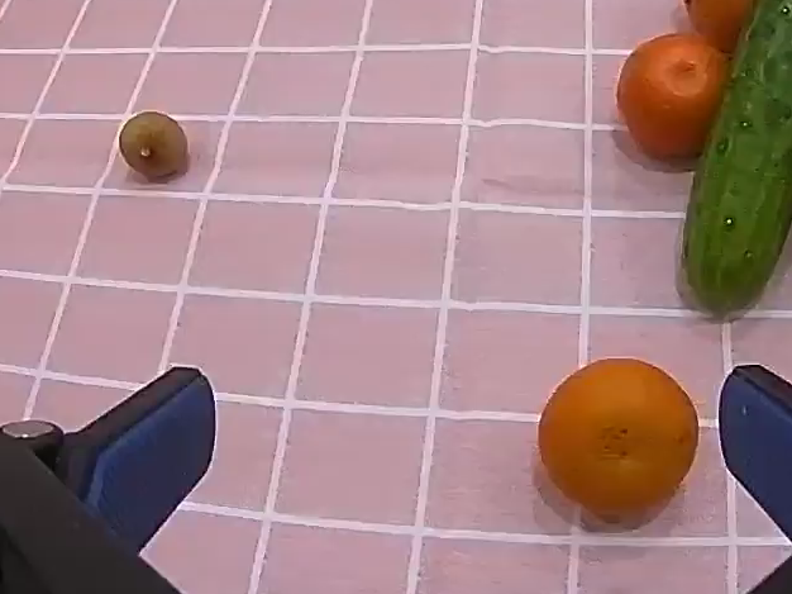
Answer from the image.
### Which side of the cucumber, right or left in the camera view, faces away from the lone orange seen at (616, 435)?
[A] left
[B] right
B

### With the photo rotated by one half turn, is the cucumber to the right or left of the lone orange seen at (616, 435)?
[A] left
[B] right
A

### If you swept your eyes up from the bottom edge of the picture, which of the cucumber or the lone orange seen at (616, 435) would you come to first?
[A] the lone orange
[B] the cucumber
A

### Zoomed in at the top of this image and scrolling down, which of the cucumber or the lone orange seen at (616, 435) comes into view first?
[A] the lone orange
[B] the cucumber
B

